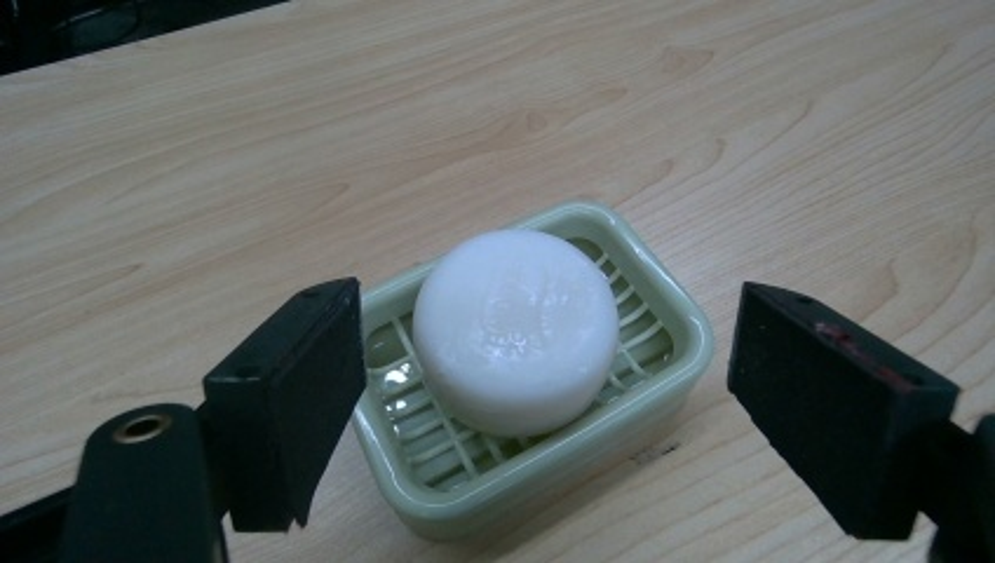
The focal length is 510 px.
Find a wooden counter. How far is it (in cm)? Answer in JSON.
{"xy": [235, 177], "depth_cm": 25.4}
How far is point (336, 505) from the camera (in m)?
0.175
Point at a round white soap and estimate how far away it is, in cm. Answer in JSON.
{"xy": [517, 327], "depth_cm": 15.2}
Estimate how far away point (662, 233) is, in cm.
23.6
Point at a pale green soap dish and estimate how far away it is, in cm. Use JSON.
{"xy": [669, 353], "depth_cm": 18.5}
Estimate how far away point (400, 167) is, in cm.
25.8
